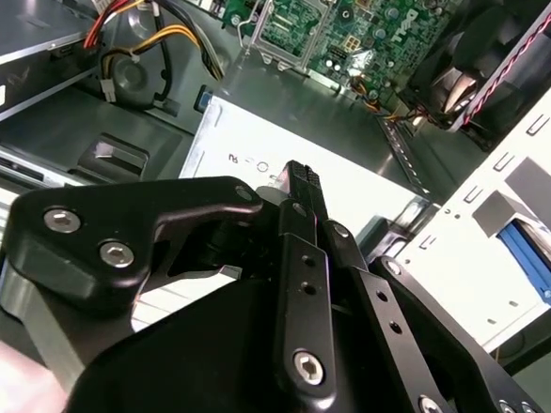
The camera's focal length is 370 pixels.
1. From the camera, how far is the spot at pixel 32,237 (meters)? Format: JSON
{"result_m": 0.066}
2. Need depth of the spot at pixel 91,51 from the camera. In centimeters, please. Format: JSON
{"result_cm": 29.1}
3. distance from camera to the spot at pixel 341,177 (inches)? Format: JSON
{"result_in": 8.5}
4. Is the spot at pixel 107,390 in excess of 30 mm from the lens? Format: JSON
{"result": true}
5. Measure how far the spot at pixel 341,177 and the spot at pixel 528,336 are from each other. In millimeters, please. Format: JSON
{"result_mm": 1949}
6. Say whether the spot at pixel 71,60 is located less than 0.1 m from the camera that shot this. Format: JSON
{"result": false}
